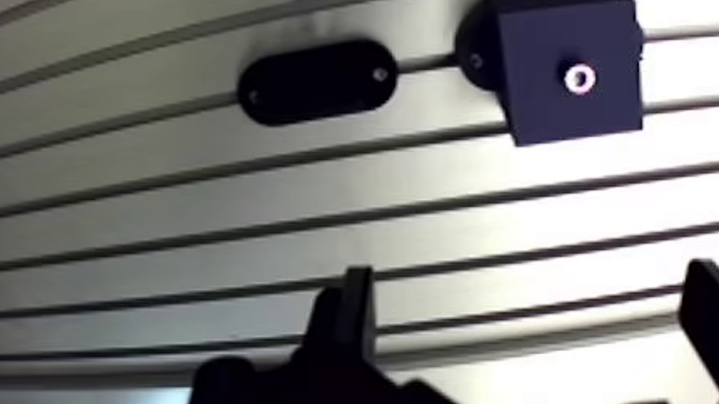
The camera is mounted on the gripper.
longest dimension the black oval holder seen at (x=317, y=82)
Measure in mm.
107 mm
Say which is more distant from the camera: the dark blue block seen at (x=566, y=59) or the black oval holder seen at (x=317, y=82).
the black oval holder
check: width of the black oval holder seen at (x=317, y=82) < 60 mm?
yes
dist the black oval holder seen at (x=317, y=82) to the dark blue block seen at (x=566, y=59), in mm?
154 mm
